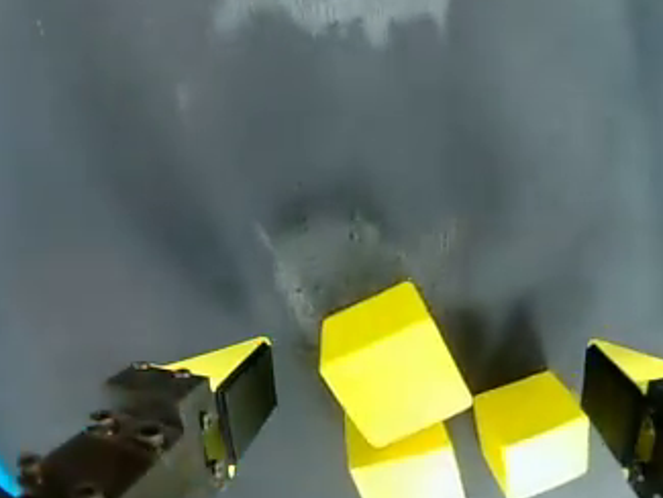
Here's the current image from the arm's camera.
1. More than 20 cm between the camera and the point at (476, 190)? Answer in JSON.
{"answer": false}
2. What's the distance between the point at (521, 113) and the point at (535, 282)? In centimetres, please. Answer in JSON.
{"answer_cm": 5.5}
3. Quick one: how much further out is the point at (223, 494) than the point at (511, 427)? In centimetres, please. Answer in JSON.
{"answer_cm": 3.5}
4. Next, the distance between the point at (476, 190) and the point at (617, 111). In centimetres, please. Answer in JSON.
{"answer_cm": 5.8}
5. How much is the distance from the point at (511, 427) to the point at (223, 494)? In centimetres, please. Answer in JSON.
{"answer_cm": 11.4}
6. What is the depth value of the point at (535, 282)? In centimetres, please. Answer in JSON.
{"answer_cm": 12.8}
